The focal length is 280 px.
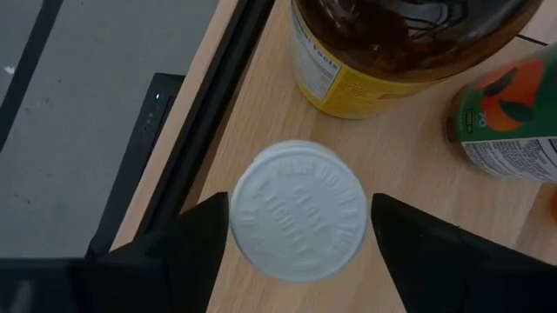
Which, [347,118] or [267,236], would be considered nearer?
[267,236]

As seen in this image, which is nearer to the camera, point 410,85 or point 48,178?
point 410,85

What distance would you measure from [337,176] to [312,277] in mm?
32

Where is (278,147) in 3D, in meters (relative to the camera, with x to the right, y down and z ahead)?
(-0.001, -0.004, 0.088)

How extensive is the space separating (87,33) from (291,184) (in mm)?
1335

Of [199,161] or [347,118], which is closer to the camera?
[347,118]

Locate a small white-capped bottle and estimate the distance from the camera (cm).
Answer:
(298, 209), 8.6 cm

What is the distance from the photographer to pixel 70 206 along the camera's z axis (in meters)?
1.09

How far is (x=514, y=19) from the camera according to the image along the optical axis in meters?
0.07

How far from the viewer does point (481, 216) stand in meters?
0.17

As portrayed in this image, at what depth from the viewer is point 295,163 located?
85mm

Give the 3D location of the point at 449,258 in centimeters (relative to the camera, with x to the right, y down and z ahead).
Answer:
(4.0, 2.4, 6.7)

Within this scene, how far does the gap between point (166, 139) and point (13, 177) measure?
1.32 metres

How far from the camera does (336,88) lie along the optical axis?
0.12 meters

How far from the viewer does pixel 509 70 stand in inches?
5.36

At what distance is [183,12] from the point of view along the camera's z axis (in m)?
1.05

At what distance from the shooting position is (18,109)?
1.10 metres

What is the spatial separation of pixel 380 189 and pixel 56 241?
135.8 centimetres
